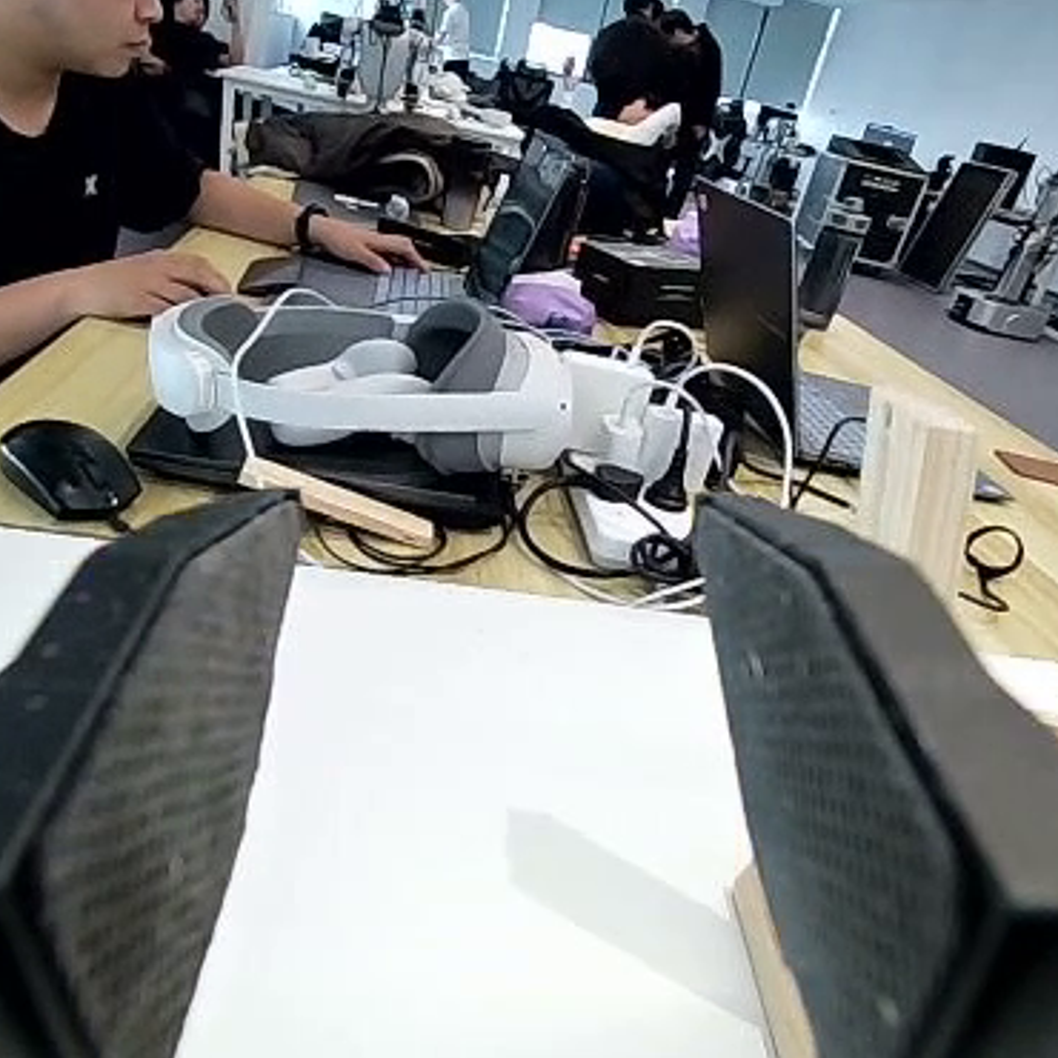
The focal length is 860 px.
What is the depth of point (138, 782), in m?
0.064
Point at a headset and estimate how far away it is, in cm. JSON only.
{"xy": [484, 396], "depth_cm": 58.4}
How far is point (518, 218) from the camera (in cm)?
117.1
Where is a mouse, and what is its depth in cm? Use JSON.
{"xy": [64, 467], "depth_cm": 53.3}
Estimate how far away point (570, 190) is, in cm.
115.4
